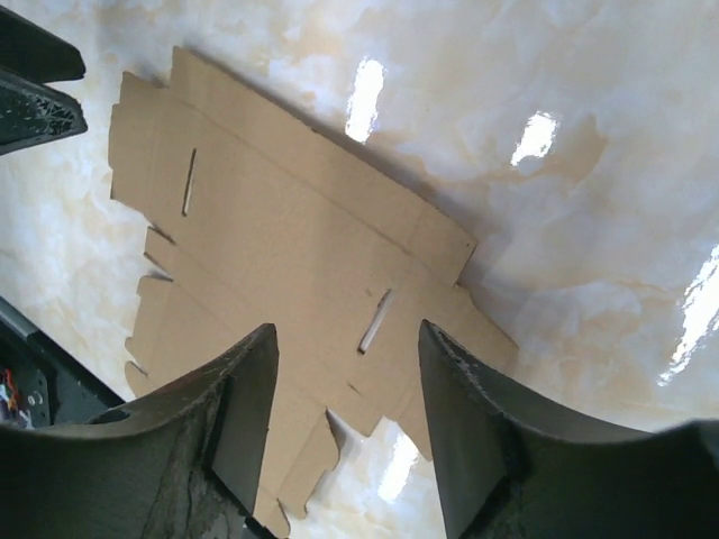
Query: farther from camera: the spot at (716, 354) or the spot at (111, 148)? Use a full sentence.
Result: Ranking the spot at (716, 354) and the spot at (111, 148) by depth, the farther comes out as the spot at (111, 148).
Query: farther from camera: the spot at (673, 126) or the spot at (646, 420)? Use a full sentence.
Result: Ranking the spot at (673, 126) and the spot at (646, 420) by depth, the farther comes out as the spot at (646, 420).
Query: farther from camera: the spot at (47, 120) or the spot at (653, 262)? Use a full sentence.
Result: Ranking the spot at (47, 120) and the spot at (653, 262) by depth, the farther comes out as the spot at (47, 120).
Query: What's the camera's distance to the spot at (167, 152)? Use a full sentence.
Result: The distance between the lens and the spot at (167, 152) is 24.0 cm.
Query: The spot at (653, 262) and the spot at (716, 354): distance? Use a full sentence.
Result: The real-world distance between the spot at (653, 262) and the spot at (716, 354) is approximately 3.5 cm.
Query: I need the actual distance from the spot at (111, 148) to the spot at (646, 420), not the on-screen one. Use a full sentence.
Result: The spot at (111, 148) and the spot at (646, 420) sit about 30.3 cm from each other.
